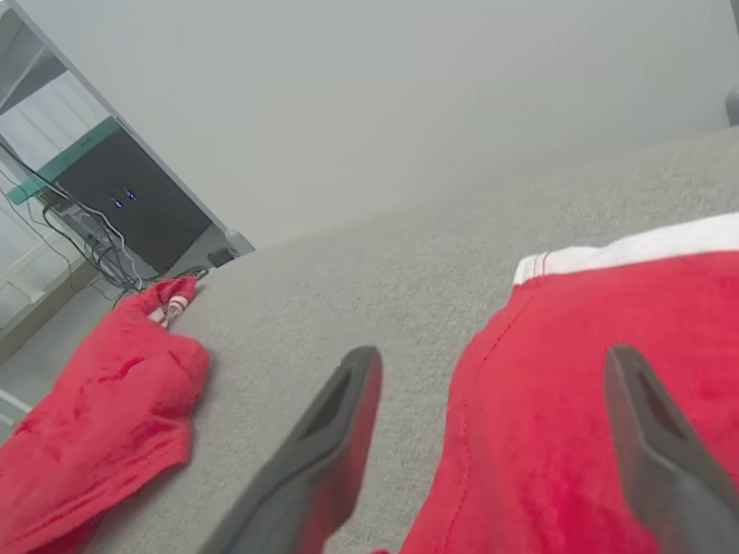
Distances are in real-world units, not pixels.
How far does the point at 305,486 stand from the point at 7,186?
2.50 m

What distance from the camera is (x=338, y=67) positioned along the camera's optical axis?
29.55 inches

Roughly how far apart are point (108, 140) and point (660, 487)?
2.19 m

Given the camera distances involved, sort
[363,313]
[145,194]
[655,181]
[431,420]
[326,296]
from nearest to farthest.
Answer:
1. [431,420]
2. [655,181]
3. [363,313]
4. [326,296]
5. [145,194]

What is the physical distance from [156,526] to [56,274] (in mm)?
2722

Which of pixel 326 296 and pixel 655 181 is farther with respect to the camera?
pixel 326 296

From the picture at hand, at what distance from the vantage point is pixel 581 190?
0.949 feet

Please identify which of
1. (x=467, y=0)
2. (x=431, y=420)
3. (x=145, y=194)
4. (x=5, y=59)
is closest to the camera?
(x=431, y=420)

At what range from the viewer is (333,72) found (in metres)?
0.76

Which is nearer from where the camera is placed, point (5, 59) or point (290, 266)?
point (290, 266)

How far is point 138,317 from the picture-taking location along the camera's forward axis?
48.3cm

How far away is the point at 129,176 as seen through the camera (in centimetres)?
203.7

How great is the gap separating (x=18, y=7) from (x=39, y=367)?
1.61 m

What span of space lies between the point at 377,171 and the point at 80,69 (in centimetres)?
51.7

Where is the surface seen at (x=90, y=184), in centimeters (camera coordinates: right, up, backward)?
(-85.5, 28.5, -194.7)

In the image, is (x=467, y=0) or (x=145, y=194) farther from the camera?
(x=145, y=194)

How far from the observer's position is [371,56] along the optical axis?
2.337ft

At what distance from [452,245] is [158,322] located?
0.855 feet

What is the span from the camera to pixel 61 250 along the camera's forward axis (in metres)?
2.71

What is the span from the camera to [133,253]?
1949mm

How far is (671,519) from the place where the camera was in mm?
65

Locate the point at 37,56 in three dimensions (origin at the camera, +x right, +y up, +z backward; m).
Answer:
(-0.707, 0.476, -1.377)

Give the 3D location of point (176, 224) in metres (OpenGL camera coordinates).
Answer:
(-0.643, 0.174, -2.072)
